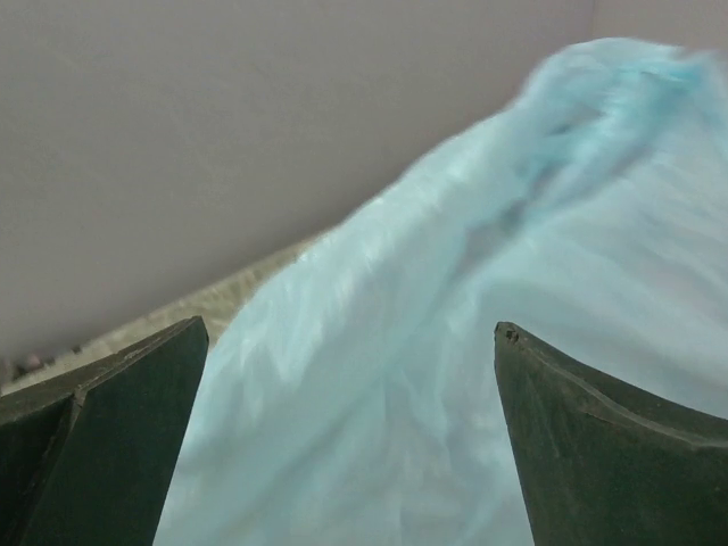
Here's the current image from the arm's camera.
Question: From the tips of the fingers, how far forward along the approach axis is the plastic bag at (659, 264)? Reply in plain English.
Answer: Depth-wise, along the approach, the plastic bag at (659, 264) lies in front of the fingers by 5.8 inches.

Question: How much lateral travel brings the tool tip in line with the plastic bag at (659, 264)? Reply in plain English.
Answer: Taken left-right from the claw, the plastic bag at (659, 264) is located 8.5 inches right.

